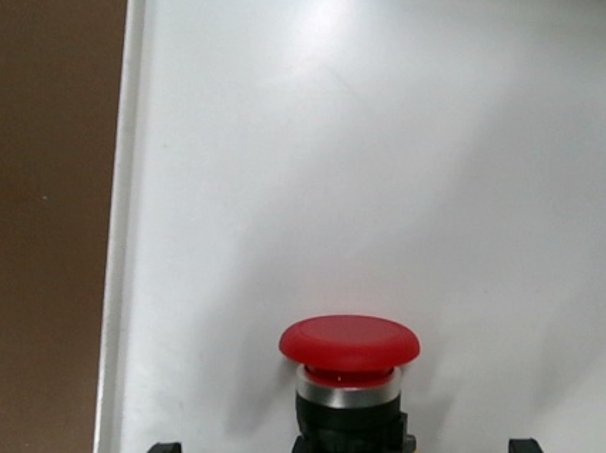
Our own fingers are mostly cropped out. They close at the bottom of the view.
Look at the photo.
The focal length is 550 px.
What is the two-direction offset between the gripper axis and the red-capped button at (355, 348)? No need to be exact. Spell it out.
Zero centimetres to the right, four centimetres up
